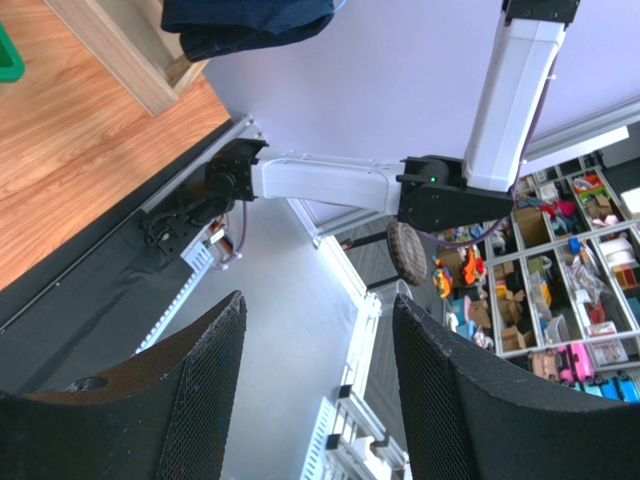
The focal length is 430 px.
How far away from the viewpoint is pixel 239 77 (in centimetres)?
84.3

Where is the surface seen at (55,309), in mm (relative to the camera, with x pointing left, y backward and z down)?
(277, -447, 72)

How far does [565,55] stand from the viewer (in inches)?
26.79

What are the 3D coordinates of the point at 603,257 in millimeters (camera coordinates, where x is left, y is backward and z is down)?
(-2873, -4354, 174)

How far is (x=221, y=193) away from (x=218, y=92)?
0.39 metres

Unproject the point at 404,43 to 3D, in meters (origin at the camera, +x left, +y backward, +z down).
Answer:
(-0.143, -0.737, -0.336)

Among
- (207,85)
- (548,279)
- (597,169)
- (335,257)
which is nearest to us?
(207,85)

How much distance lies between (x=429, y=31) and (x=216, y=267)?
1.705 ft

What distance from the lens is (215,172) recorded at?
21.89 inches

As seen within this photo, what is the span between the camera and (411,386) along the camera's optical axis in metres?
0.11

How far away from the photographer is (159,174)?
2.077 ft

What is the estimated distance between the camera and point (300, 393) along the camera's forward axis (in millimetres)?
745

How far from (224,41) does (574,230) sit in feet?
17.42

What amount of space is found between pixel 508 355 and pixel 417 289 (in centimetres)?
108.8

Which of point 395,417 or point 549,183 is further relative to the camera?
point 549,183

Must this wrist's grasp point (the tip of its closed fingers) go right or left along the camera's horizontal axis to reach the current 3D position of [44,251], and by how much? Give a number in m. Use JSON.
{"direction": "left", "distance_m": 0.294}

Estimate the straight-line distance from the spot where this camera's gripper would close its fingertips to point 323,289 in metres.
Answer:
0.78

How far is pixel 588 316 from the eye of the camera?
13.491 feet

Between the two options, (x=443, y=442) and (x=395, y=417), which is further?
(x=395, y=417)

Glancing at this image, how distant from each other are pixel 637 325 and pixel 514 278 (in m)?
1.23

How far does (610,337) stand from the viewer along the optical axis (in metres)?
3.75

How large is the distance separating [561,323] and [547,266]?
749mm

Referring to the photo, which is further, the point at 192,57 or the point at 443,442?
the point at 192,57

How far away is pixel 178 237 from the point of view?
60.5 cm

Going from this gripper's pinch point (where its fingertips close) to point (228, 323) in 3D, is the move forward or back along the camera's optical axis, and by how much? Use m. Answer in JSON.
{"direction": "back", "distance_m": 0.032}

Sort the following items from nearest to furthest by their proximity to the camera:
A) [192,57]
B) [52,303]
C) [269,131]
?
[52,303] → [192,57] → [269,131]

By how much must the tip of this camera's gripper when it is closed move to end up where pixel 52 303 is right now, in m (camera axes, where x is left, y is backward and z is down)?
(0.278, -0.297, 0.046)
